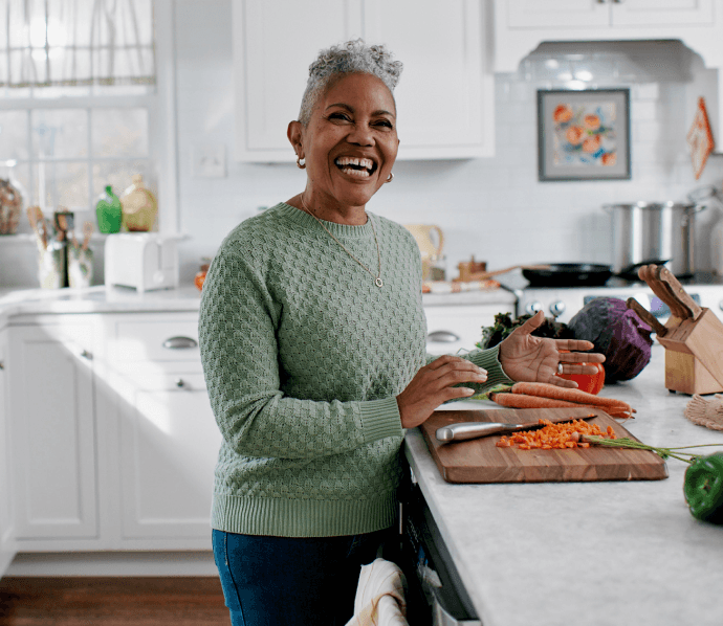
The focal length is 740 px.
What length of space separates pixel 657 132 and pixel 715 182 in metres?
0.39

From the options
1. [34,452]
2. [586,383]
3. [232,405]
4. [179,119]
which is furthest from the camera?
[179,119]

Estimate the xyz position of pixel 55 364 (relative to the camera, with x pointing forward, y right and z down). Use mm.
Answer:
(2922, -1207, 204)

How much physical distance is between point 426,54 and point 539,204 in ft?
3.20

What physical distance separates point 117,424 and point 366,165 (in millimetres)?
2053

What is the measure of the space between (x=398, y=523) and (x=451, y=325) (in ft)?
5.72

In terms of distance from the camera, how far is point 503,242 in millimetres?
3754

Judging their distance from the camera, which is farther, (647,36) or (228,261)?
(647,36)

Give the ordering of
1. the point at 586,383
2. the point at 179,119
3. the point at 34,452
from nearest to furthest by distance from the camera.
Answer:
the point at 586,383, the point at 34,452, the point at 179,119

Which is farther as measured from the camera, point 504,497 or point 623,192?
point 623,192

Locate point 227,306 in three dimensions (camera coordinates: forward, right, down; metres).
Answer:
(1.15, -0.21, -0.01)

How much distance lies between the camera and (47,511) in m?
2.97

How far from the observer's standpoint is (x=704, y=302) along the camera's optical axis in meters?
3.05

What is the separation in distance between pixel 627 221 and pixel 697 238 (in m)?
0.51

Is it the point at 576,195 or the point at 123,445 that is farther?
the point at 576,195

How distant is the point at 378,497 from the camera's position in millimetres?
1268

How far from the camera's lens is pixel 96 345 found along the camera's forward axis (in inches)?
115

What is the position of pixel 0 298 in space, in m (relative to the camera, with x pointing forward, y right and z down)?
(3.14, -1.53, -0.06)

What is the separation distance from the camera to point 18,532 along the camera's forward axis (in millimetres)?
2969

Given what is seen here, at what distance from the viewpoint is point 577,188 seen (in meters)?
3.74

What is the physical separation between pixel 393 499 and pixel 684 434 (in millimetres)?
492

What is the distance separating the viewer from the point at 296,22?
3.24m

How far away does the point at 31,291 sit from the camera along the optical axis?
3365mm
